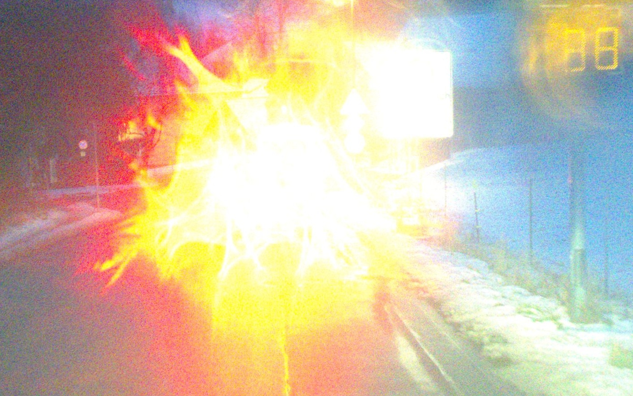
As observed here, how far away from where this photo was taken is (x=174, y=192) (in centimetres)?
2583

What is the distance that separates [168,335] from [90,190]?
66.6 m

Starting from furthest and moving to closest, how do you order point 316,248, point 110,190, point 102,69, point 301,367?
point 110,190, point 102,69, point 316,248, point 301,367

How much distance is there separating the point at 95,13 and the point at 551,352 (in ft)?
127

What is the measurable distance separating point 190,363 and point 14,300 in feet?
22.8

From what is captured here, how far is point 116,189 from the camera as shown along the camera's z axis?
79411 millimetres

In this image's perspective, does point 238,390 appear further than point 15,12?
No

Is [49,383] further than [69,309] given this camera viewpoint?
No

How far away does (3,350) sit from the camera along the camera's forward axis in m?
12.9

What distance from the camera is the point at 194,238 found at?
25.8 metres

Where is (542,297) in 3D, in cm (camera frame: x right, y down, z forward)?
(245, 107, 1707)

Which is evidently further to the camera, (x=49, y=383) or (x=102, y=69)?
(x=102, y=69)

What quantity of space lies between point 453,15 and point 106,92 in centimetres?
2154

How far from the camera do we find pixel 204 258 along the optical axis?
2583 cm

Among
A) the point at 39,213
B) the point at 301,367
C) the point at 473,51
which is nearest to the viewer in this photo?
the point at 301,367

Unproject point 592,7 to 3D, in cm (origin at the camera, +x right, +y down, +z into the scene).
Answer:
(218, -149, 1239)

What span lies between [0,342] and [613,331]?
206 inches

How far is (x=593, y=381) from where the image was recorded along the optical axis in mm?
10502

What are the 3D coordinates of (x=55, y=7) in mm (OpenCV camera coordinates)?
(-8130, -5872, 48476)

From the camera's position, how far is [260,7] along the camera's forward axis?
94.3 ft

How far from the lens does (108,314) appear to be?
52.1ft

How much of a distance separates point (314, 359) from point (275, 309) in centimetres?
369

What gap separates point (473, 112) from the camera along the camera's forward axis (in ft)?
94.2
